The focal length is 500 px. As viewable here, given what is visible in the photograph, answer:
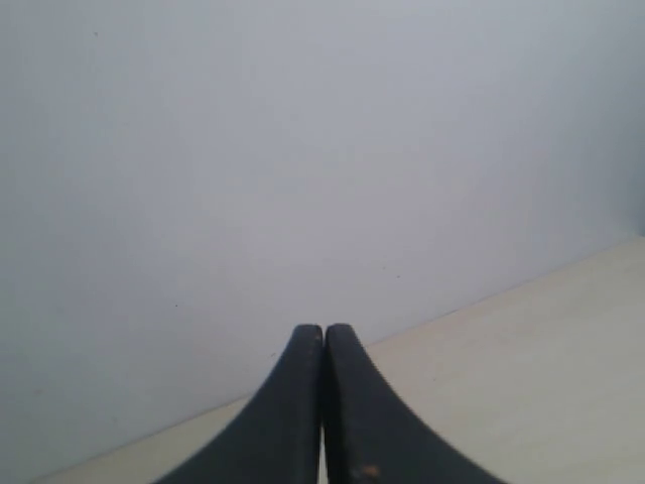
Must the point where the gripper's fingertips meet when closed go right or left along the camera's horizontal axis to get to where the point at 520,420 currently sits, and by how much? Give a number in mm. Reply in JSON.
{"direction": "right", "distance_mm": 178}

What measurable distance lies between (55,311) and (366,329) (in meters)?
0.399

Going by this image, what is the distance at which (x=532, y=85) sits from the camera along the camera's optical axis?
59.5 centimetres

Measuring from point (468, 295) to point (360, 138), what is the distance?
0.857 ft

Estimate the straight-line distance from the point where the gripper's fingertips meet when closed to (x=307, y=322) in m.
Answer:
0.555

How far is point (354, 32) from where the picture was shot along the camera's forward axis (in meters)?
0.552

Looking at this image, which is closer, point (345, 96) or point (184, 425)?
point (345, 96)

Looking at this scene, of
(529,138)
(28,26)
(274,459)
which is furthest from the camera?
(529,138)

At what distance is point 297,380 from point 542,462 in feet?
1.298

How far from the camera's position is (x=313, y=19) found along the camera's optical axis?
54.1 centimetres

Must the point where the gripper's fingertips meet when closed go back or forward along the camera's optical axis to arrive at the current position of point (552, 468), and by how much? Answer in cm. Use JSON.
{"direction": "forward", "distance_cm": 27.1}

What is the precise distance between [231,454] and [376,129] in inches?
21.79

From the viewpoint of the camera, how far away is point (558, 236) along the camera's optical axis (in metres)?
0.657

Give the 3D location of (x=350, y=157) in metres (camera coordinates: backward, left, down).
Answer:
(-0.605, -0.035, -0.078)

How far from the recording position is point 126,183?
592 mm

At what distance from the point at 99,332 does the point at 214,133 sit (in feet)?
0.983

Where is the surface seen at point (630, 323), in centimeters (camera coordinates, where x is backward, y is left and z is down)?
(-51.5, -31.8, 10.4)

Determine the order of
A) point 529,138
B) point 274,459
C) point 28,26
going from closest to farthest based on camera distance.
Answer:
point 274,459
point 28,26
point 529,138

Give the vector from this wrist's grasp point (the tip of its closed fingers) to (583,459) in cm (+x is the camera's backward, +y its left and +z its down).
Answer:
(-26.8, -20.1, 15.0)

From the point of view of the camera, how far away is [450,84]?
1.919ft

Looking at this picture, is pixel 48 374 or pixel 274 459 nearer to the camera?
pixel 274 459

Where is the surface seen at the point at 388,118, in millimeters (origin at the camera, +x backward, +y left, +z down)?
(-592, -80, -123)

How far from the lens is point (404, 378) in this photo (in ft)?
1.913

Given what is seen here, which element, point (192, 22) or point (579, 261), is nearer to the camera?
point (192, 22)

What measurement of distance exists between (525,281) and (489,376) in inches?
7.66

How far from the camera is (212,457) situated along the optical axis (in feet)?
0.216

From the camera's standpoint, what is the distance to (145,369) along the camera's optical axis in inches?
26.16
